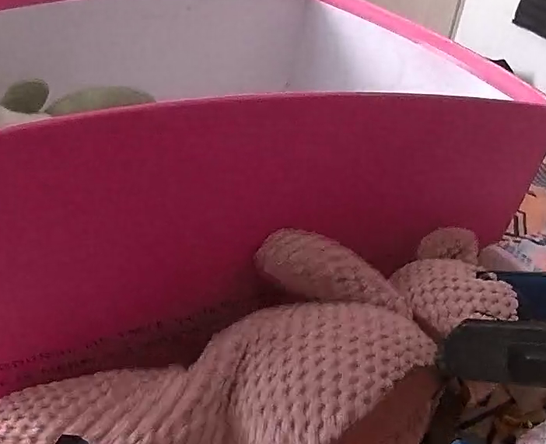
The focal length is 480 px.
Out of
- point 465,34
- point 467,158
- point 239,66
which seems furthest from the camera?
point 465,34

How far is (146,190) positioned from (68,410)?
0.065 metres

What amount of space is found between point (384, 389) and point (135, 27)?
0.297 metres

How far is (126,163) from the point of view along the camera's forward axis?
0.375 ft

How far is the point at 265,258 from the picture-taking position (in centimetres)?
15.2

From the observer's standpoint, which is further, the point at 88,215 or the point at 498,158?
the point at 498,158

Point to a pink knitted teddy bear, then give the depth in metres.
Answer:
(269, 384), 0.126 metres

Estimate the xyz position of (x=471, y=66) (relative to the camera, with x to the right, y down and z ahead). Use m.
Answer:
(0.111, -0.093, 0.248)

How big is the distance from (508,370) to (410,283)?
0.050m

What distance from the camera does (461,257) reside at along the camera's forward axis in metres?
0.179

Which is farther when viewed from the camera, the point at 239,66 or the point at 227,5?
the point at 239,66

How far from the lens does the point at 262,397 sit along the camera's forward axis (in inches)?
4.91

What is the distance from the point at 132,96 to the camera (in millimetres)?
242

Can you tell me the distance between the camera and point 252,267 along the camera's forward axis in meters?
0.158

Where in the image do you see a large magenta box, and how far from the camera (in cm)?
(191, 197), 13.0 cm

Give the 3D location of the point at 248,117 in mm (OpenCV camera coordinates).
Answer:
(-6, -28, 125)

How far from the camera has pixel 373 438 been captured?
12.4cm

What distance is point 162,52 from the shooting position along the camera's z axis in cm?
33.8

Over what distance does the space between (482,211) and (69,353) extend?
191 mm
